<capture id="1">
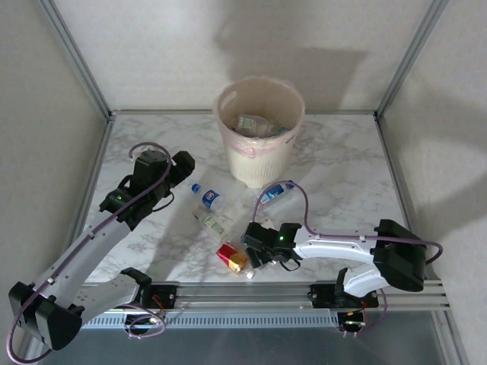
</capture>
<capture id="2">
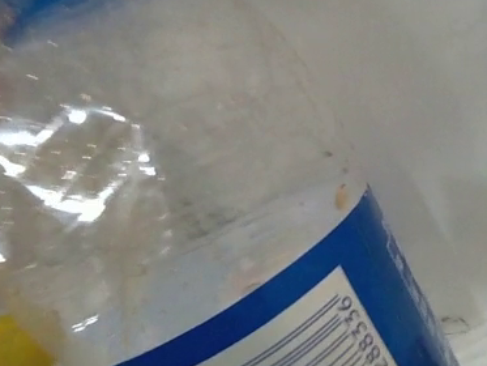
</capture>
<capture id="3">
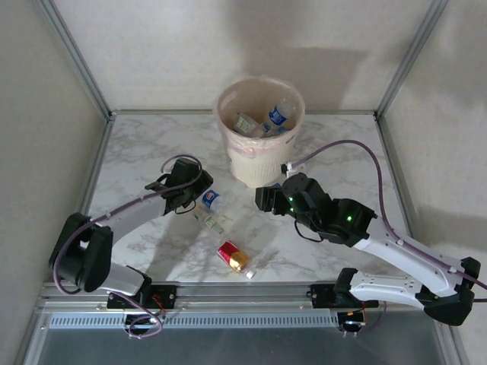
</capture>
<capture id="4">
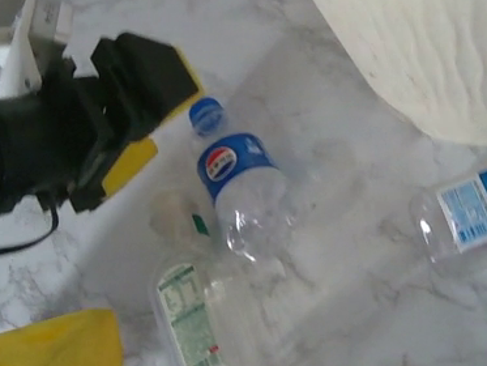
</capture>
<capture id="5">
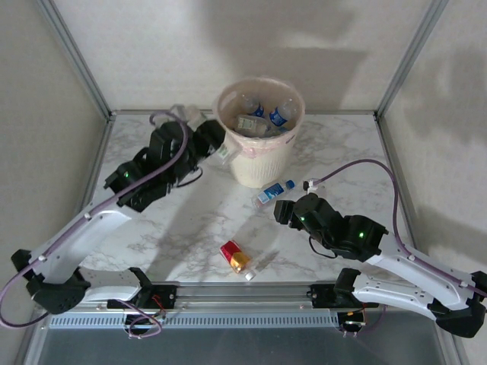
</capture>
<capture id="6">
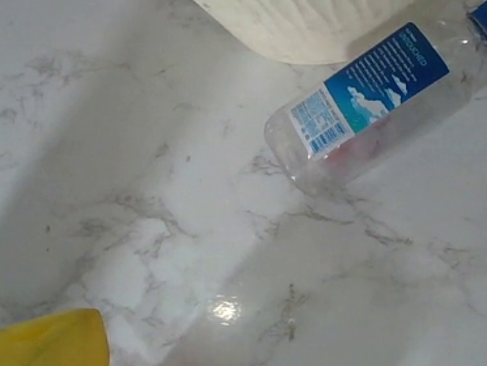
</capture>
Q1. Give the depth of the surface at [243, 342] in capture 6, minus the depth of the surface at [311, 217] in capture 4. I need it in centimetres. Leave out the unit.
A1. -6.6

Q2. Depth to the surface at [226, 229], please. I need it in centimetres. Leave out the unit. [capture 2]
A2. 7.0

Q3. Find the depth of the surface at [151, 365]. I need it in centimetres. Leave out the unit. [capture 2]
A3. 7.0

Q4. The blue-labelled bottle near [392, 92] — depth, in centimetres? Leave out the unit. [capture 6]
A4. 27.2

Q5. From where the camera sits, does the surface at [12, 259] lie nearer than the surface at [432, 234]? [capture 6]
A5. No

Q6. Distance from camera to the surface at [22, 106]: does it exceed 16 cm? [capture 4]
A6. Yes

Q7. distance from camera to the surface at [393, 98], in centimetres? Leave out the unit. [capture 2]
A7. 11.1

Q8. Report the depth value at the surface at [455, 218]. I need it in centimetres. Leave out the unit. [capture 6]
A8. 29.0

